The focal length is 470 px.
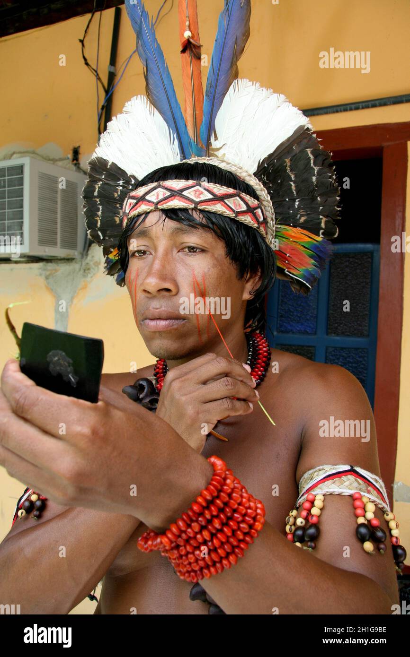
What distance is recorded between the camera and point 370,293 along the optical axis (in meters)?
3.62

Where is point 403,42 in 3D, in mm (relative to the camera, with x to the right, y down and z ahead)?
(1076, -1557, 2572)

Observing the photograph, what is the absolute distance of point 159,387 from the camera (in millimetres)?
1663

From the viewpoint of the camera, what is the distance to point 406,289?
2631 millimetres

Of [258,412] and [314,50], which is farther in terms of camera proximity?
[314,50]

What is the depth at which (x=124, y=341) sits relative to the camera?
136 inches

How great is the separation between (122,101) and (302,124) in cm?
208

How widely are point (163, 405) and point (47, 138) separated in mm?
3206

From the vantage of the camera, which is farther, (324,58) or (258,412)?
(324,58)

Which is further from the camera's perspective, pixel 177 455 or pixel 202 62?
pixel 202 62

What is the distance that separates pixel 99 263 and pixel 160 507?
9.49ft

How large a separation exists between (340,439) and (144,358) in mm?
2253

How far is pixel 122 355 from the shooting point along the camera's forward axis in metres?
3.48

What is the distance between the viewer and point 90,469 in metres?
0.71

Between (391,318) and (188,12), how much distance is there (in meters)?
1.82

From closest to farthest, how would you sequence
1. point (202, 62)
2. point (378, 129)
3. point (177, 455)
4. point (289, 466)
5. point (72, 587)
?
point (177, 455)
point (72, 587)
point (289, 466)
point (378, 129)
point (202, 62)

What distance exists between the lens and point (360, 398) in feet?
4.66

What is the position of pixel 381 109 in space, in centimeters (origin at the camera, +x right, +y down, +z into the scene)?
(99, -122, 264)

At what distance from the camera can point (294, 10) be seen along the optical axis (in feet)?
9.36

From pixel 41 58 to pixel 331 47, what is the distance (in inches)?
90.8

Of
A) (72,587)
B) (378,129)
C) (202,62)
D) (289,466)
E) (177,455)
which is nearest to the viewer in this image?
(177,455)

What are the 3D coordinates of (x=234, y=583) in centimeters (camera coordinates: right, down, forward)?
(6, 50, 92)

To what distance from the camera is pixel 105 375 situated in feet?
6.19
